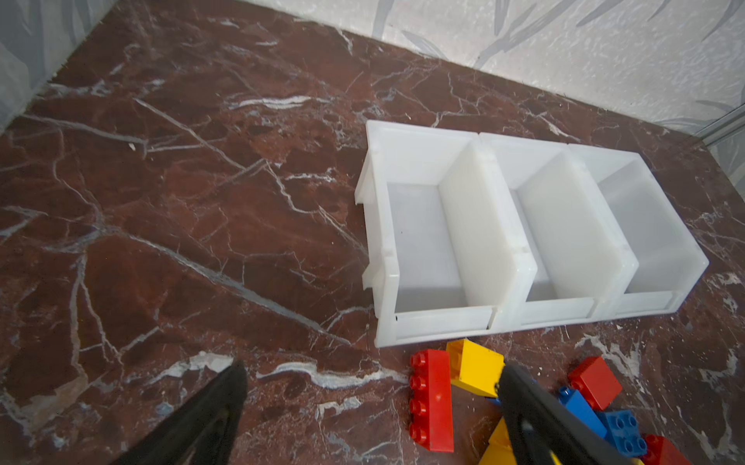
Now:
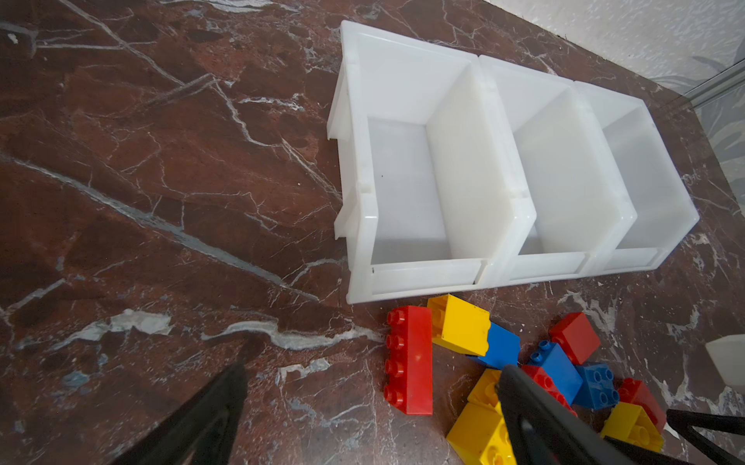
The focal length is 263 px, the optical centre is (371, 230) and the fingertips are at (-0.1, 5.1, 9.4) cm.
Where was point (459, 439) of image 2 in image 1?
out of view
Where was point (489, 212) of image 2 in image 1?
[495, 264]
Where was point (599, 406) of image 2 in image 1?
[624, 454]
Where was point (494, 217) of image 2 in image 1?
[500, 269]
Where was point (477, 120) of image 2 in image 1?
[480, 187]
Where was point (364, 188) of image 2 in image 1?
[387, 252]
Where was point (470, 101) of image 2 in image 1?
[473, 170]
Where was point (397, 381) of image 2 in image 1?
[421, 419]
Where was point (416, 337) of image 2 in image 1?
[436, 378]
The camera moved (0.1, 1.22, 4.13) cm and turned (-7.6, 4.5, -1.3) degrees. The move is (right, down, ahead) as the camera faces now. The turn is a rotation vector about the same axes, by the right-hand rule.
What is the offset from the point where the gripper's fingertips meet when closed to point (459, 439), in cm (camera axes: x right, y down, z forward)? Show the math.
In image 1: out of view, so can't triangulate
Depth ≈ 19.1 cm
Right of the camera ≈ 6.4 cm
Down from the camera ≈ 14.2 cm
Offset = (right, down, depth) − fingertips = (6.4, 14.2, 19.1) − (-0.1, 5.1, 9.4) = (6.5, 9.1, 9.7) cm
Between the fingers? no
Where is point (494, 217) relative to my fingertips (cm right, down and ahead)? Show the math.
In image 1: (500, 269)
Lens distortion: small
Corrected for the turn = (500, 269) rotated by (7.6, -4.5, 1.3) degrees = (474, 236)
Parallax in x = 474 − 494 = -20 px
Pixels from centre = 474 − 371 = 103 px
Depth = (focal length × move right − pixels from centre × move ahead) / parallax = (263 × 0.1 − 103 × 4.13) / (-20) = (26.3 − 425.39) / (-20) = -399.09 / (-20) = 20.0 cm
Right of the camera = (x − centre x) × depth / focal length = (494 − 371) × 20.0 / 263 = 9.4 cm
Down from the camera = (y − centre y) × depth / focal length = (217 − 230) × 20.0 / 263 = -1.0 cm
Offset = (right, down, depth) − fingertips = (9.4, -1.0, 20.0) − (-0.1, 5.1, 9.4) = (9.5, -6.1, 10.6) cm
Between the fingers? no
